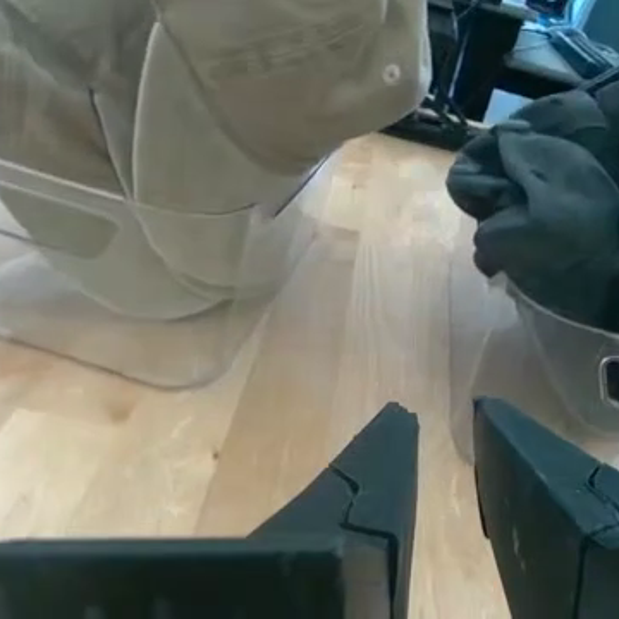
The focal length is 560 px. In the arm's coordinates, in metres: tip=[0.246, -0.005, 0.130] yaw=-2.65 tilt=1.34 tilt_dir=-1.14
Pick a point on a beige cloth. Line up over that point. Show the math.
Beige cloth: at (179, 102)
Where the gripper would land: below the picture
Gap right in the picture ≈ -0.104 m
Gap up in the picture ≈ 0.174 m
Picture right, in the arm's axes = (cos(yaw), sin(yaw)) = (cos(-2.65), sin(-2.65)) = (-0.882, -0.472)
Picture up, in the arm's axes = (-sin(yaw), cos(yaw)) = (0.472, -0.882)
Move = gap right × picture right + gap up × picture up = -0.104 × (-0.882, -0.472) + 0.174 × (0.472, -0.882) = (0.174, -0.104) m
Target = tip + move = (0.246, -0.005) + (0.174, -0.104) = (0.420, -0.109) m
Length of the move = √(0.174² + (-0.104)²) = 0.203 m
Lined up already (within 0.02 m)? 0.203 ≥ 0.02, so no
